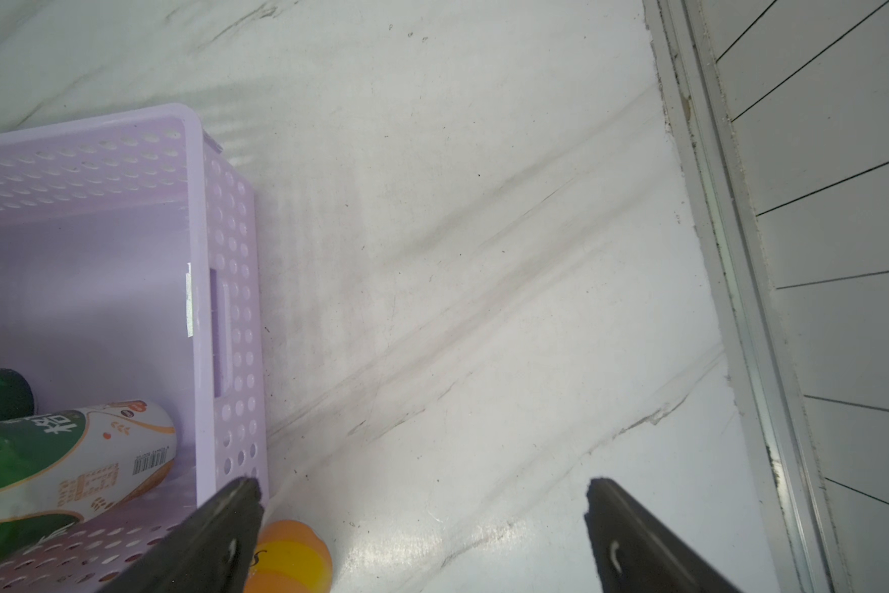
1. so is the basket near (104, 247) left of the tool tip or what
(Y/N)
Y.
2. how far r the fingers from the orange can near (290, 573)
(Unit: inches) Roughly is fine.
7 inches.
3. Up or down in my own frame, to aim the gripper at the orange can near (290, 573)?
Move the gripper down.
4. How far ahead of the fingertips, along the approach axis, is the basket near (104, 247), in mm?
About 206 millimeters along the axis.
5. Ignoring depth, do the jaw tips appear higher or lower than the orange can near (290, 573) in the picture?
The jaw tips are higher in the picture.
